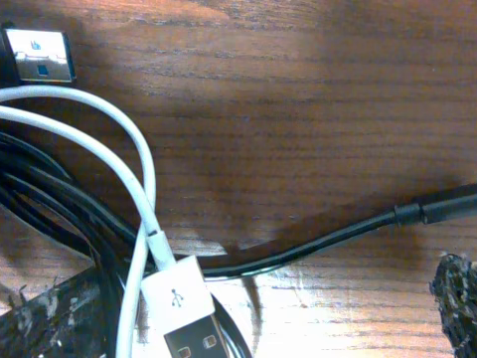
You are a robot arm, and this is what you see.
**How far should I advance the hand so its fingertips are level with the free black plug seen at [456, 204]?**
Roughly 0.9 centimetres.

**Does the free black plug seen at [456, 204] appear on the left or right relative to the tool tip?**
Right.

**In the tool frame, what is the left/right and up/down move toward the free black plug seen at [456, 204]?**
5.5 centimetres to the right and 2.6 centimetres up.

